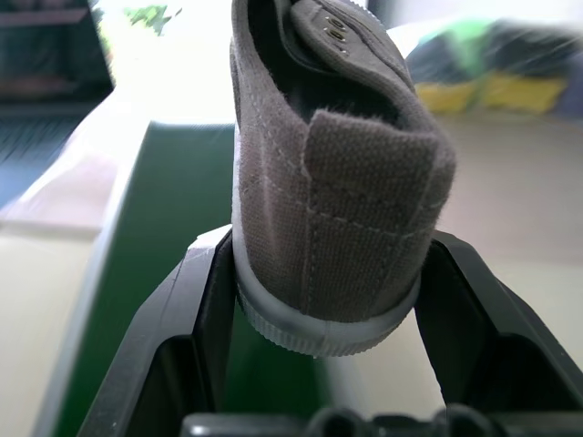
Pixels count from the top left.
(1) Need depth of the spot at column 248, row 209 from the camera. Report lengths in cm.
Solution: 7.1 centimetres.
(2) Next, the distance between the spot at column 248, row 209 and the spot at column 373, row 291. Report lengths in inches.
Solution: 1.1 inches.
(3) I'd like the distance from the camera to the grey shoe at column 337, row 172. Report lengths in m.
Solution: 0.055 metres.
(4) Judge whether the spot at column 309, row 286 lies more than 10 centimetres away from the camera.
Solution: No.
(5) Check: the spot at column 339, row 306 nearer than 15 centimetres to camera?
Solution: Yes.
